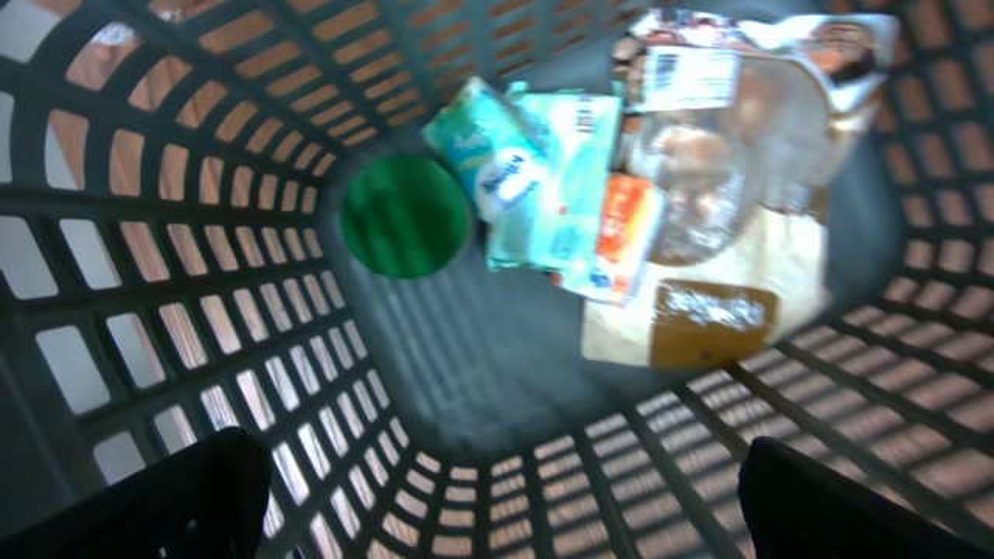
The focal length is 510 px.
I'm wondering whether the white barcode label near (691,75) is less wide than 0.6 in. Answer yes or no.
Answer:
No
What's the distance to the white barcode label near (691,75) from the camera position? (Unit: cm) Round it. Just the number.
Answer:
30
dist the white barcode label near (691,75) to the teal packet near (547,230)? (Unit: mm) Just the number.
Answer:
126
